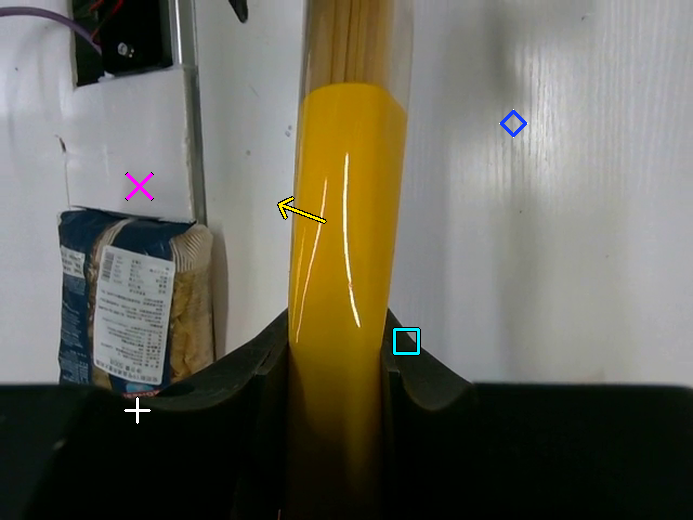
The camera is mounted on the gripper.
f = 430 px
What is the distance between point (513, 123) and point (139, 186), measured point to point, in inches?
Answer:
12.7 inches
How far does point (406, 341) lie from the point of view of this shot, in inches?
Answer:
4.1 inches
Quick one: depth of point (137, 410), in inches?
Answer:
1.6 inches
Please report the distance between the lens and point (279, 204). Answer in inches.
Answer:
13.7 inches
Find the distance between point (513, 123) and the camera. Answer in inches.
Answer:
11.1 inches
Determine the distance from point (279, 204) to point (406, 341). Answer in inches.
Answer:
10.3 inches
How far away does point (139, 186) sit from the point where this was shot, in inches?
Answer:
15.2 inches
